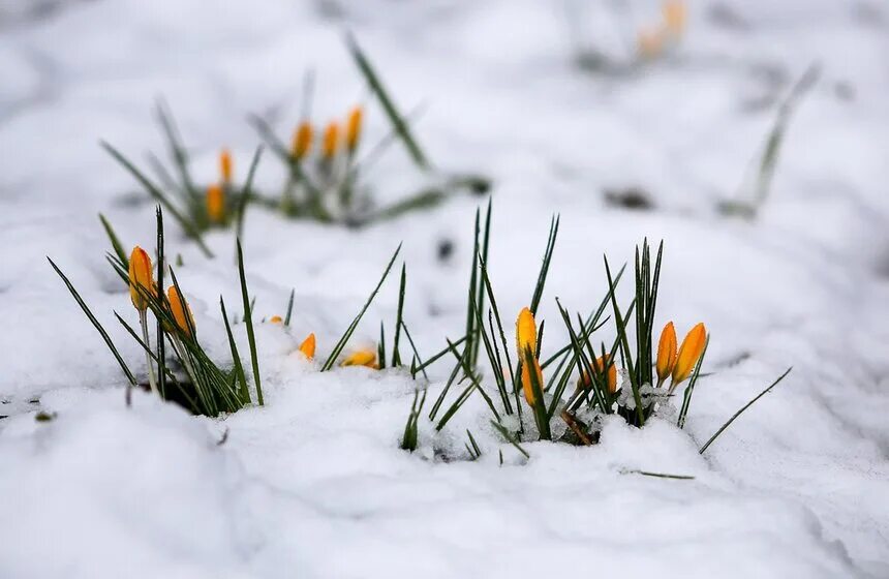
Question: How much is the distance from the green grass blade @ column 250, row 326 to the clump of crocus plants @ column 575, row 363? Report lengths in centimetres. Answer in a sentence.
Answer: The straight-line distance between the green grass blade @ column 250, row 326 and the clump of crocus plants @ column 575, row 363 is 16.2 cm.

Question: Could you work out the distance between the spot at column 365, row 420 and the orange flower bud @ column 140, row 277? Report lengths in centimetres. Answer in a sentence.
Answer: Measured point to point, the spot at column 365, row 420 and the orange flower bud @ column 140, row 277 are 12.3 cm apart.

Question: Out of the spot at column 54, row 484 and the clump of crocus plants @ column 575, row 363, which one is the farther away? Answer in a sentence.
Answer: Looking at the spot at column 54, row 484 and the clump of crocus plants @ column 575, row 363, the one further back is the clump of crocus plants @ column 575, row 363.

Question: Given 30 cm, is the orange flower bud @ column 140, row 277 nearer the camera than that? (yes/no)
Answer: No

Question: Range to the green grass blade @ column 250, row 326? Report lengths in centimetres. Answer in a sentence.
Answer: The distance from the camera to the green grass blade @ column 250, row 326 is 46.1 cm.

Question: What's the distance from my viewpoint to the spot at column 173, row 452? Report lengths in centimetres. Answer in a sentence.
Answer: The spot at column 173, row 452 lies at roughly 36.7 cm from the camera.

